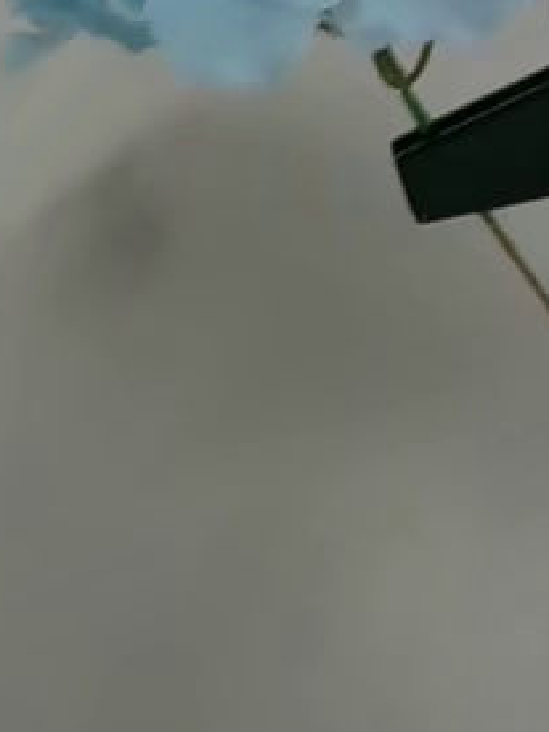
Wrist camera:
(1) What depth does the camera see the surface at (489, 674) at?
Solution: Roughly 43.8 cm.
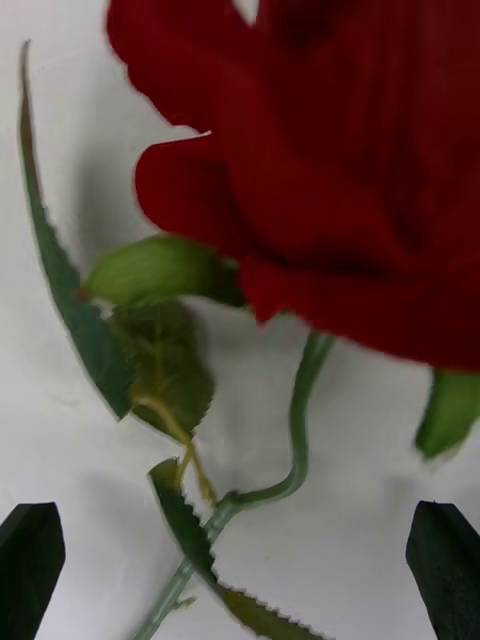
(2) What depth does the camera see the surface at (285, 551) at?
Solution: Roughly 14.1 cm.
